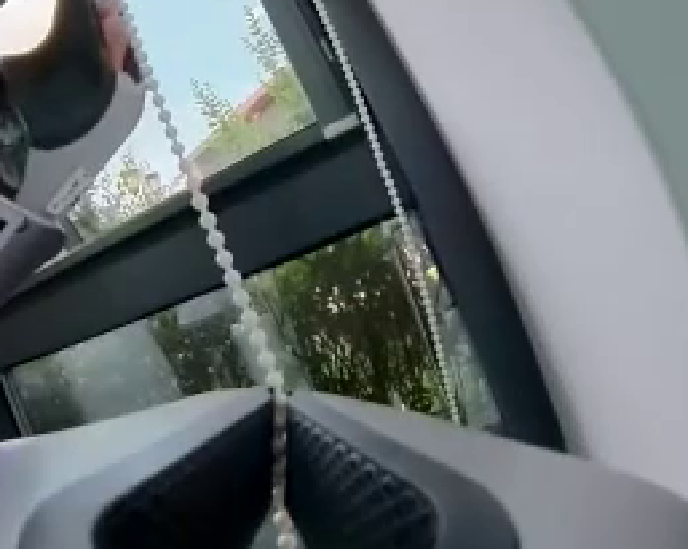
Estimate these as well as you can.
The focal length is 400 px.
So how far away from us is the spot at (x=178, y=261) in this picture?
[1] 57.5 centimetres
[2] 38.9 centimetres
[2] 38.9 centimetres
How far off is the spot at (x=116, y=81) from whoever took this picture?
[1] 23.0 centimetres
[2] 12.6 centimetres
[2] 12.6 centimetres
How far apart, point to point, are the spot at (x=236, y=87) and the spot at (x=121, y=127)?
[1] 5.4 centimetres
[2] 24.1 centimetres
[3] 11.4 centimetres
[2] 24.1 centimetres
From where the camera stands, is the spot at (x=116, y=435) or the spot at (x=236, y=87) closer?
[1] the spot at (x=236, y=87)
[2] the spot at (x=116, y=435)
[2] the spot at (x=116, y=435)
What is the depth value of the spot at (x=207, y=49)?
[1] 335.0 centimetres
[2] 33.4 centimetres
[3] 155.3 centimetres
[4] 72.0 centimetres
[2] 33.4 centimetres
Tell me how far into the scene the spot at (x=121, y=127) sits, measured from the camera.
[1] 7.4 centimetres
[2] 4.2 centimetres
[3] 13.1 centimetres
[3] 13.1 centimetres
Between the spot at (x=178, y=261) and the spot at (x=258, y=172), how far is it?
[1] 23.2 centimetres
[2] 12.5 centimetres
[2] 12.5 centimetres
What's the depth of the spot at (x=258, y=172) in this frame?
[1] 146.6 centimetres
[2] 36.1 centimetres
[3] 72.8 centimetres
[2] 36.1 centimetres
